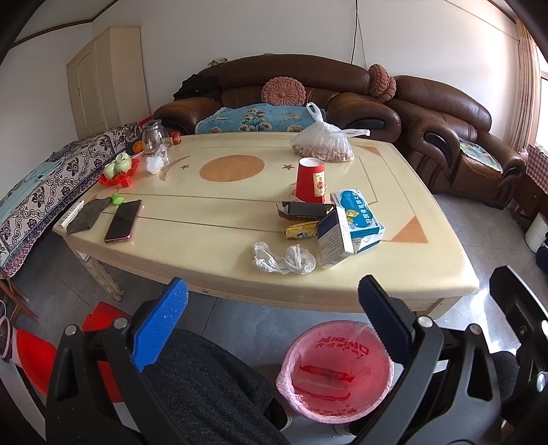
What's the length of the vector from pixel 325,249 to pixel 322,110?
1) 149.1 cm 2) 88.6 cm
1
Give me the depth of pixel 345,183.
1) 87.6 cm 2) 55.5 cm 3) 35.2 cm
2
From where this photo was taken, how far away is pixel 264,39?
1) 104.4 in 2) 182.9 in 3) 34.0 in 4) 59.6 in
4
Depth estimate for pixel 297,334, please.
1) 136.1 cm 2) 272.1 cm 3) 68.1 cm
3
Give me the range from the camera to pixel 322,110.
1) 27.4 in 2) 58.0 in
2
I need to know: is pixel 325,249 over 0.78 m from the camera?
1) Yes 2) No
2
